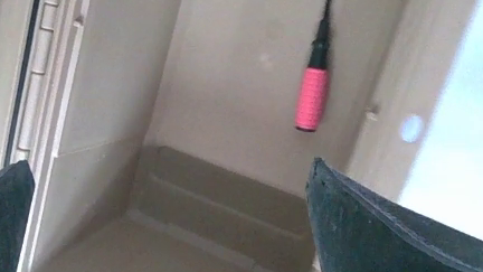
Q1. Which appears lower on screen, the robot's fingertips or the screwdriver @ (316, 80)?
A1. The robot's fingertips are lower in the 2D image.

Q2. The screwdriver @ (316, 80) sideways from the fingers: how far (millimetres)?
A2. That's 128 millimetres right.

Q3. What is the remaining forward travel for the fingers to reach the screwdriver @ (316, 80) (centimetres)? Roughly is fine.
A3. 21 centimetres ahead.

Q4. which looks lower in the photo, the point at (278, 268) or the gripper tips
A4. The point at (278, 268) is lower in the photo.

